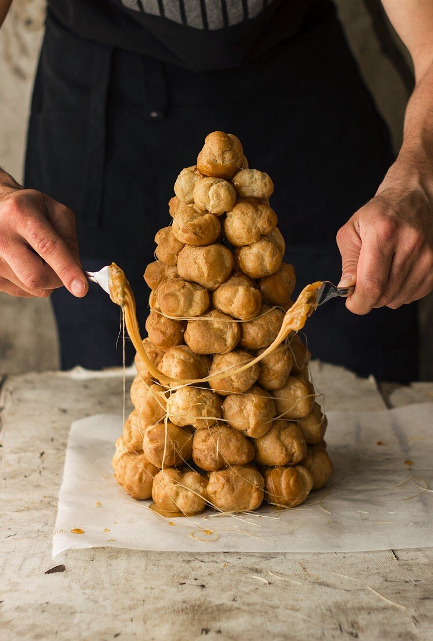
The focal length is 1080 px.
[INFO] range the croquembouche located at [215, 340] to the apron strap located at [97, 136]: 0.441 m
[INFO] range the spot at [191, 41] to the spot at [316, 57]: 0.172 m
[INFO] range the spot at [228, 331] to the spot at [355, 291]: 0.112 m
